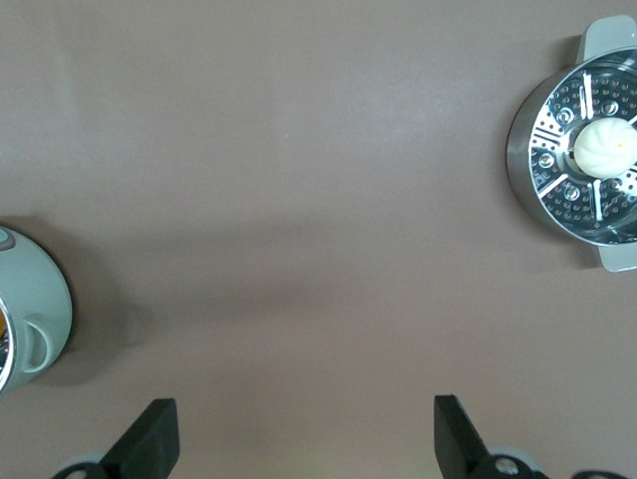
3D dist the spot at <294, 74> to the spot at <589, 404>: 0.660 m
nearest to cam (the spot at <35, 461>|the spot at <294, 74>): the spot at <294, 74>
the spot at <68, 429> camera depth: 0.719 m
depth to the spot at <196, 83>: 0.603 m
